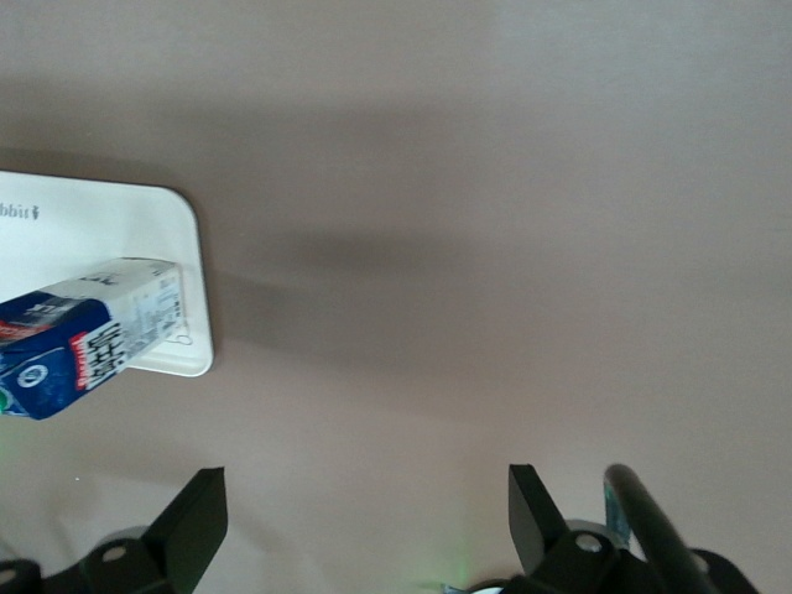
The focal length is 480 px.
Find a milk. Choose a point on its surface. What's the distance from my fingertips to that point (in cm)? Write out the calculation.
Where the fingertips would meet: pixel (367, 473), depth ≈ 16.4 cm
Milk: pixel (88, 338), depth ≈ 37.9 cm
Forward = object depth - fingertip depth = 37.9 - 16.4 = 21.5 cm
Right of the fingertips ≈ -23.7 cm
Down from the fingertips ≈ -2.8 cm
Straight-line distance = √(forward² + right² + down²) = √(21.5² + (-23.7)² + (-2.8)²) = 32.1 cm
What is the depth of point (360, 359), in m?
0.507
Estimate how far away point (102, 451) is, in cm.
65.1
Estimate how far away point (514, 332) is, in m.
0.459
